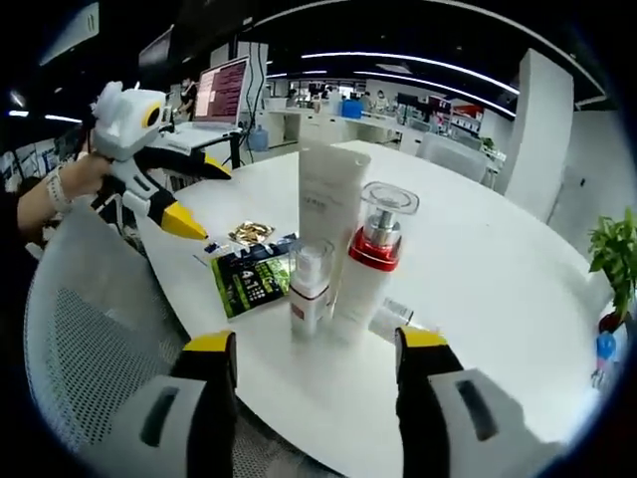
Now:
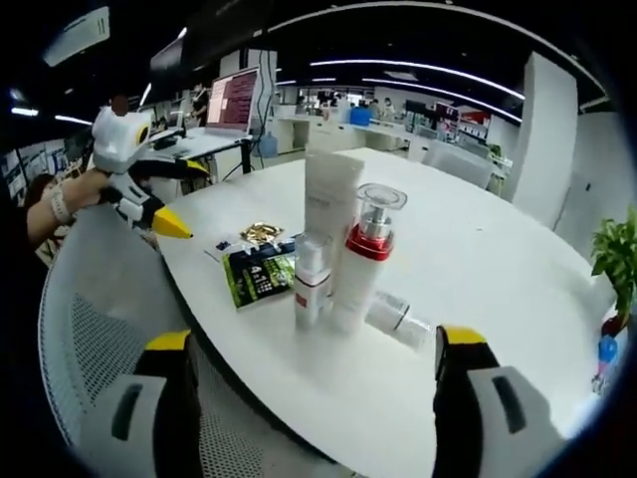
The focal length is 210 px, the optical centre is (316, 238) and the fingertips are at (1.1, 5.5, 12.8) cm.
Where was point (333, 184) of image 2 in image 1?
[332, 182]
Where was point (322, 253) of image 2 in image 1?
[322, 263]
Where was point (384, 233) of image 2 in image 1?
[392, 240]
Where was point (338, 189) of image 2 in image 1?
[337, 188]
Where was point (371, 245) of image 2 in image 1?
[378, 254]
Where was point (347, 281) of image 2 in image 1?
[349, 291]
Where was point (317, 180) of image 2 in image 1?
[313, 178]
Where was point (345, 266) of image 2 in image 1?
[347, 274]
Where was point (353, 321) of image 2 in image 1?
[355, 331]
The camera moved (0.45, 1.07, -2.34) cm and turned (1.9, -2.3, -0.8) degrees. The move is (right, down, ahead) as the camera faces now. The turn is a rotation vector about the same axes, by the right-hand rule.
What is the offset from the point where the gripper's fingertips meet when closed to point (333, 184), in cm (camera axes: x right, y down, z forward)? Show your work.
Match in image 1: (332, 182)
Lens distortion: small
Without the rotation = (332, 182) rotated by (-1.9, 2.3, 0.8) degrees = (341, 189)
Parallax in x = 341 − 333 = 8 px, too small to triangulate
Estimated depth ≈ 16.7 cm
Right of the camera = (x − centre x) × depth / focal length = (333 − 316) × 16.7 / 210 = 1.4 cm
Down from the camera = (y − centre y) × depth / focal length = (184 − 238) × 16.7 / 210 = -4.3 cm
Offset = (right, down, depth) − fingertips = (1.4, -4.3, 16.7) − (1.1, 5.5, 12.8) = (0.3, -9.8, 3.9) cm
Is that point where the fingertips would close? no
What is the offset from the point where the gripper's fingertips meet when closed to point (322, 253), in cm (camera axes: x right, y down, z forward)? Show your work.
Match in image 1: (322, 263)
Lens distortion: small
Without the rotation = (322, 263) rotated by (-1.9, 2.3, 0.8) degrees = (330, 270)
Parallax in y = 270 − 253 = 17 px
Pixels from centre = 270 − 238 = 32 px
Depth = (focal length × move down − pixels from centre × move ahead) / parallax = (210 × 1.07 − 32 × (-2.34)) / 17 = (224.7 − (-74.88)) / 17 = 299.58 / 17 = 17.6 cm
Right of the camera = (x − centre x) × depth / focal length = (322 − 316) × 17.6 / 210 = 0.5 cm
Down from the camera = (y − centre y) × depth / focal length = (253 − 238) × 17.6 / 210 = 1.3 cm
Offset = (right, down, depth) − fingertips = (0.5, 1.3, 17.6) − (1.1, 5.5, 12.8) = (-0.6, -4.2, 4.8) cm
Is that point where the fingertips would close? no
